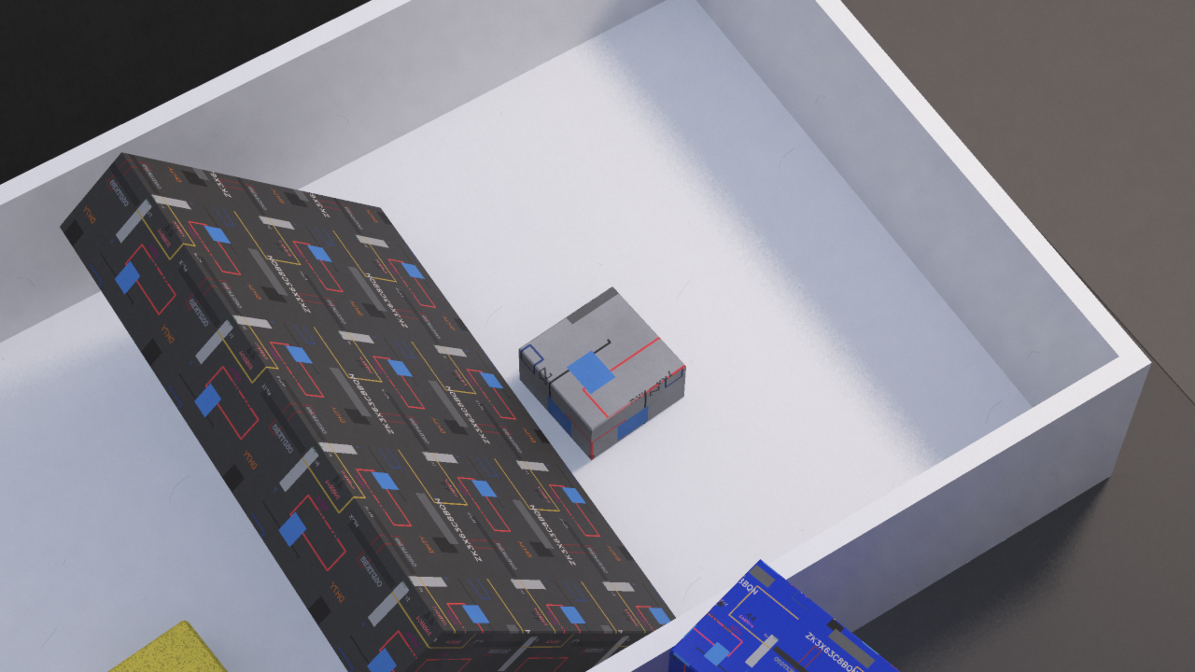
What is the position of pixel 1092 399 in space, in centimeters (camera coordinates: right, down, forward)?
(24.3, 3.1, 136.0)

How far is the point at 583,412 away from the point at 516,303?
10.0 centimetres

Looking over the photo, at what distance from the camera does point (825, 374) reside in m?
1.497

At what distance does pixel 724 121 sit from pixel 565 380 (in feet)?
0.699

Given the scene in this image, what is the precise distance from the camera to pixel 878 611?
1.422 m

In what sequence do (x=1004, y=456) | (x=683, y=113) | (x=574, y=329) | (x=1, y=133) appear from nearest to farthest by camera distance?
(x=1004, y=456)
(x=574, y=329)
(x=683, y=113)
(x=1, y=133)

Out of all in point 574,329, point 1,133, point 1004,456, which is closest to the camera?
point 1004,456

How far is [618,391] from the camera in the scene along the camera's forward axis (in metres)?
1.452

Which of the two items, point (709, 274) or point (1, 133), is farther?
point (1, 133)

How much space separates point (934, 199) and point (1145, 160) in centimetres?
120.9

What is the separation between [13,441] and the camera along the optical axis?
147.3 centimetres

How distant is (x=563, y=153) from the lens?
1570mm

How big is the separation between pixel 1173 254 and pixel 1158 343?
100mm

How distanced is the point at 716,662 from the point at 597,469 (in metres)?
0.298

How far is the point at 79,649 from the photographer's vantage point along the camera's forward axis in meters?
1.412

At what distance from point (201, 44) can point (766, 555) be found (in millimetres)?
761

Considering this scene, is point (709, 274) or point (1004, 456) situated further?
point (709, 274)

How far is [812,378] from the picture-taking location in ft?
4.908

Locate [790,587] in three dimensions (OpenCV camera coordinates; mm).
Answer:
(84, 109, 1199)

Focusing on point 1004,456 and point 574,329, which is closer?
point 1004,456

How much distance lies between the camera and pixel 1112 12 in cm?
271.5

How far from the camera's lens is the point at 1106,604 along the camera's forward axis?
1.432 meters

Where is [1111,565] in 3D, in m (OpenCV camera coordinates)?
(0.268, 0.120, 1.444)
